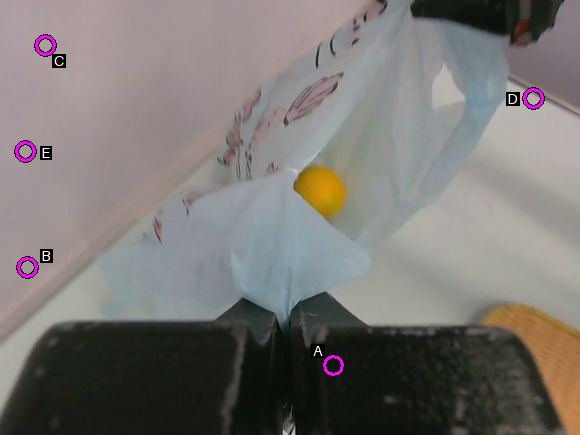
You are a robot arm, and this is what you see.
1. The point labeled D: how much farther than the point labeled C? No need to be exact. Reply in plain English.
Estimated 279mm.
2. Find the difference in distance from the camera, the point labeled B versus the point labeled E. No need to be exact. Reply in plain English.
About 91mm.
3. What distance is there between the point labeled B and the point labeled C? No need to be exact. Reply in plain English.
I get 291mm.
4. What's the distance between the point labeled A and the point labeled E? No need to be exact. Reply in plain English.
About 456mm.
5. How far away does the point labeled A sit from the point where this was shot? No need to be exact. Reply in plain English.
Around 32mm.
